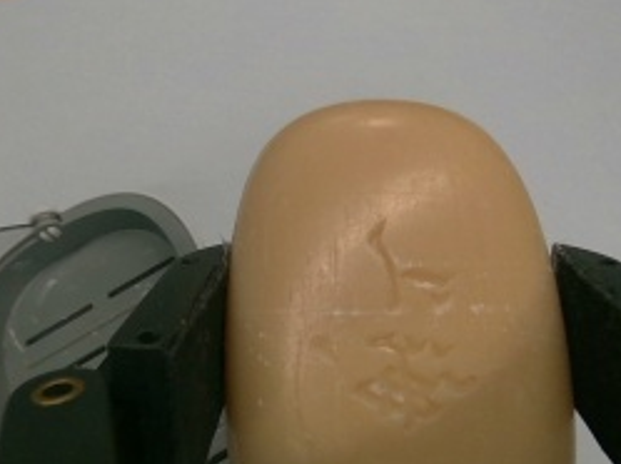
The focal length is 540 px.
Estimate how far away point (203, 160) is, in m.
0.255
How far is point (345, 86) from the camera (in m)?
0.285
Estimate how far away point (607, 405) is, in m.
0.078
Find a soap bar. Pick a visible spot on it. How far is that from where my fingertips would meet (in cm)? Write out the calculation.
Where the fingertips would meet: at (383, 283), depth ≈ 11.2 cm
Soap bar: at (402, 400), depth ≈ 7.4 cm
Forward = object depth - fingertip depth = 7.4 - 11.2 = -3.8 cm
Right of the fingertips ≈ -0.1 cm
Down from the fingertips ≈ 1.4 cm
Distance = sqrt(forward^2 + right^2 + down^2) = sqrt((-3.8)^2 + (-0.1)^2 + 1.4^2) = 4.1 cm
